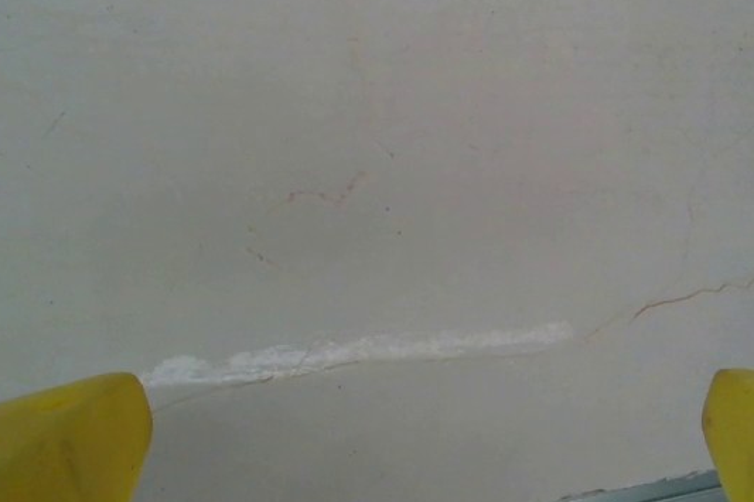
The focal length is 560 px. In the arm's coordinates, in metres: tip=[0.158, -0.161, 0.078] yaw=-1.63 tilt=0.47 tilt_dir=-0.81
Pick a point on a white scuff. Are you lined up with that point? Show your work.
White scuff: at (275, 362)
Where the gripper would land: (346, 295)
Error right in the image ~ -0.021 m
Error up in the image ~ -0.017 m
Image right, in the arm's axes = (cos(yaw), sin(yaw)) = (cos(-1.63), sin(-1.63)) = (-0.059, -0.998)
Image up, in the arm's axes = (-sin(yaw), cos(yaw)) = (0.998, -0.059)
Move = error right * image right + error up * image up = -0.021 * (-0.059, -0.998) + (-0.017) * (0.998, -0.059) = (-0.016, 0.022) m
Goal = tip + move = (0.158, -0.161) + (-0.016, 0.022) = (0.142, -0.139) m
Distance to move = sqrt((-0.016)**2 + 0.022**2) = 0.027 m
Lined up (within 0.02 m)? 0.027 >= 0.02, so no
